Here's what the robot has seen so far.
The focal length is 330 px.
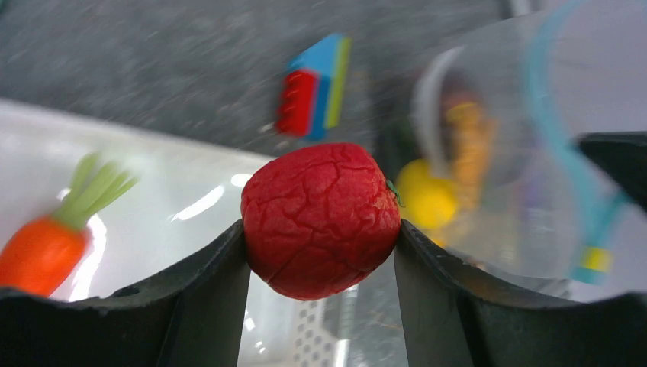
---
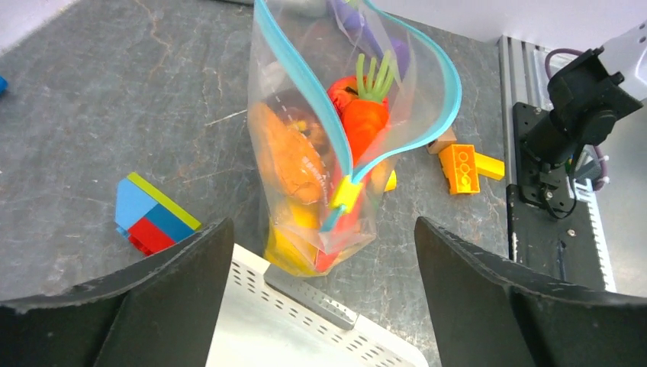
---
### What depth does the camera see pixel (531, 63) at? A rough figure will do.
25 inches.

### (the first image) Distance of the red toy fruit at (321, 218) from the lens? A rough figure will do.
4 inches.

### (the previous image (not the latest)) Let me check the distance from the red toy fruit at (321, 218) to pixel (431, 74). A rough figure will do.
9 inches.

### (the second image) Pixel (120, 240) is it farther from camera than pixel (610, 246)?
No.

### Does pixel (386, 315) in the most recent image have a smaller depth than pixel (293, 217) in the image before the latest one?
No.

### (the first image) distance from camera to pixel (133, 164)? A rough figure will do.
11 inches.

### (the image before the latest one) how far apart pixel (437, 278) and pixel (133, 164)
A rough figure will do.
10 inches.

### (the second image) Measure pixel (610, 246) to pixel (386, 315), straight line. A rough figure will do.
13 inches.

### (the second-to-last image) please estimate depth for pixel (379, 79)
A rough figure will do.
16 inches.

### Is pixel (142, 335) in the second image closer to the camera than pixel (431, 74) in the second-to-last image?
Yes.

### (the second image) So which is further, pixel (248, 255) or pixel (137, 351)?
Pixel (248, 255).

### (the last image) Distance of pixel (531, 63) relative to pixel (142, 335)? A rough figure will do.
30 inches.

